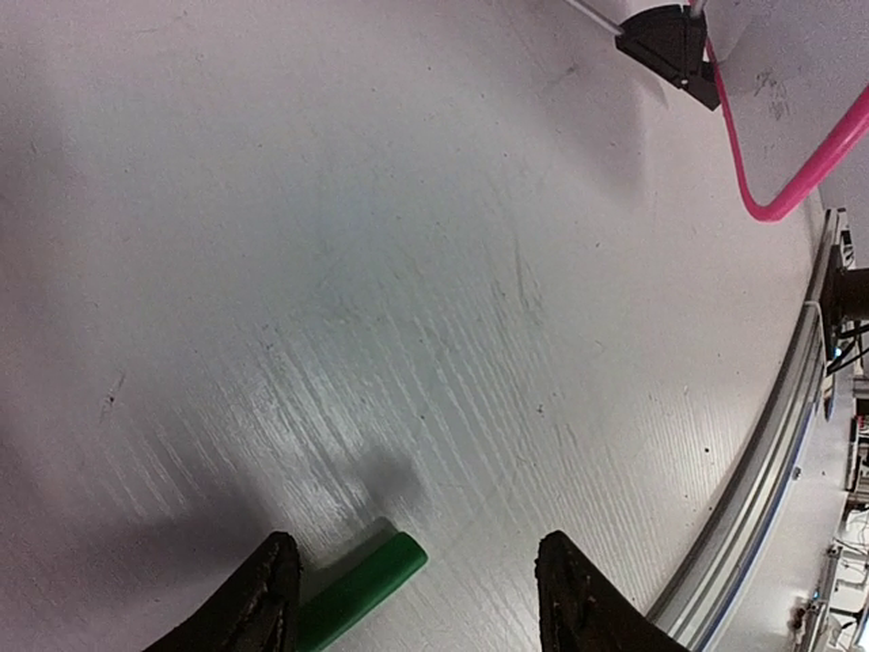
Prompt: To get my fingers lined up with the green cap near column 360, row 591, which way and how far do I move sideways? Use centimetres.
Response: 1.6 centimetres left, more or less.

